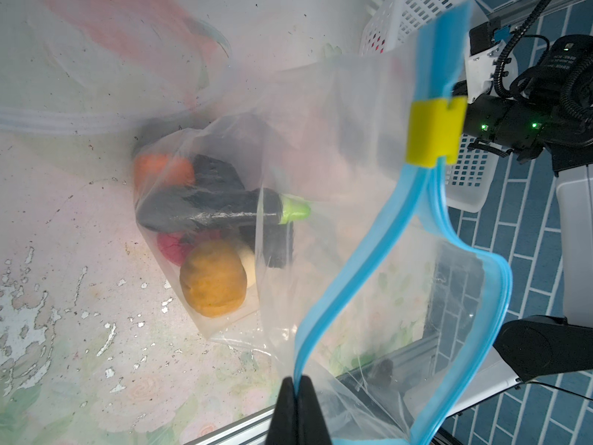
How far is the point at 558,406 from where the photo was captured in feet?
1.671

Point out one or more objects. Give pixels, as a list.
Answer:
- zipper (350,275)

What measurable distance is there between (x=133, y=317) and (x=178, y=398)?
0.461 ft

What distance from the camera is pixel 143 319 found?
0.309 meters

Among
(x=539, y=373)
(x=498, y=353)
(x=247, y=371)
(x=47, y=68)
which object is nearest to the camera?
(x=47, y=68)

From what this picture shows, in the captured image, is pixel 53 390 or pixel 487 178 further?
pixel 487 178

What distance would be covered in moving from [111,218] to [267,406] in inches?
15.15

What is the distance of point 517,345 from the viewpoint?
1.016ft

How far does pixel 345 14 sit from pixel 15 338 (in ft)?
1.869

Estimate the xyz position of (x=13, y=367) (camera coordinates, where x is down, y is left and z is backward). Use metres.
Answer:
(0.143, 0.301, -0.250)

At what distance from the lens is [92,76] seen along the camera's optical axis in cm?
25.9

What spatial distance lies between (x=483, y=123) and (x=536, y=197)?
31.3 cm

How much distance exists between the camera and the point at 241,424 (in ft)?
1.333

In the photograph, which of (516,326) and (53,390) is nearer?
(53,390)

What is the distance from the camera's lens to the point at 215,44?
0.314m

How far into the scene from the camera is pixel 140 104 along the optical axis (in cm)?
28.2

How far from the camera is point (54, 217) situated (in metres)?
0.255

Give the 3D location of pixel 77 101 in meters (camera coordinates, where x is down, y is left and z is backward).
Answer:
(-0.111, 0.218, -0.255)
